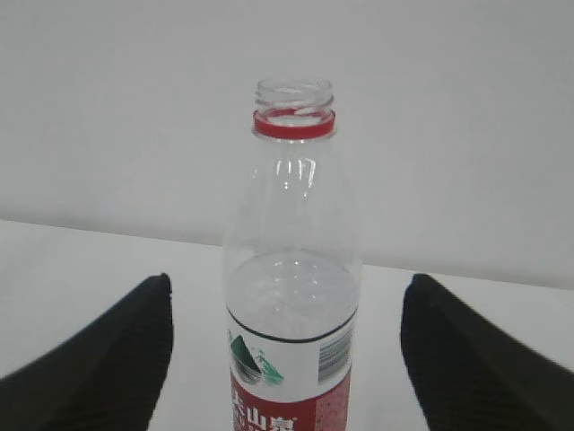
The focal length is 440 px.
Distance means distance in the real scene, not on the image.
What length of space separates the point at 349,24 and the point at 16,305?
0.368m

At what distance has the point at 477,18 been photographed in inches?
13.18

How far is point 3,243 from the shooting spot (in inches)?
18.44

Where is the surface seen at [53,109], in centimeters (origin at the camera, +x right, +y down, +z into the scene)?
(-23.8, -9.0, 44.8)

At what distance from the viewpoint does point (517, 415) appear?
0.068 metres

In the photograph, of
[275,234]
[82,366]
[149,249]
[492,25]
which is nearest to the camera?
[82,366]

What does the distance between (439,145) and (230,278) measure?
0.863 feet

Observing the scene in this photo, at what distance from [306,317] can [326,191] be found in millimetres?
256

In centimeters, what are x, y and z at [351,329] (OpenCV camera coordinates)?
(2.8, 5.9, 19.8)

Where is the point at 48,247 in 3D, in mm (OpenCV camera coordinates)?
(-251, 50, 464)

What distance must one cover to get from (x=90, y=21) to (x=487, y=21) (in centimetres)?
33.3

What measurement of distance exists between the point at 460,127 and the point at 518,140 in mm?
49

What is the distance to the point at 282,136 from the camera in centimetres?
15.5

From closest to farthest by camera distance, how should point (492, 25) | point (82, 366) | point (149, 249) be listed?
point (82, 366)
point (492, 25)
point (149, 249)

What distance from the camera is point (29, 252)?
0.455m

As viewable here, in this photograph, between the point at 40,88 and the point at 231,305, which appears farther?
the point at 40,88

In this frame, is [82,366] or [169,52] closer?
[82,366]

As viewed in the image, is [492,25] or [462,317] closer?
[462,317]

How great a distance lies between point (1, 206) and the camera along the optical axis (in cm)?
52.5

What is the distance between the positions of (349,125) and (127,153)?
0.754 feet

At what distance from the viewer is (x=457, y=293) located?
1.315 ft

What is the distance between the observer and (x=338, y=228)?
0.447 meters

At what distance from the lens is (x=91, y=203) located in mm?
498
